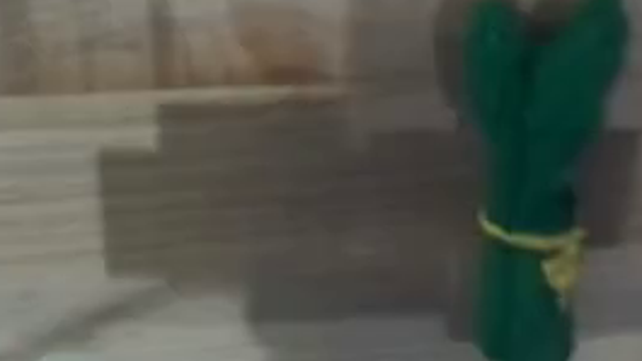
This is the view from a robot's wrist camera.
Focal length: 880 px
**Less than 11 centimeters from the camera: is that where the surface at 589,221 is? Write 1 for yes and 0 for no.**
0

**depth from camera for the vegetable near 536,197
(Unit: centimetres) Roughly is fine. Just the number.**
21

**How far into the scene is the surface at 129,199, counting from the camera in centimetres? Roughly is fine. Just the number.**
22

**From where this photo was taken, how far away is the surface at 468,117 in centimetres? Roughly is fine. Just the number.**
23

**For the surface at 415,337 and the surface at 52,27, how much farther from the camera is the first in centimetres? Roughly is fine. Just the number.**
4

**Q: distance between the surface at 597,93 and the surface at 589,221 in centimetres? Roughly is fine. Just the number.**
4

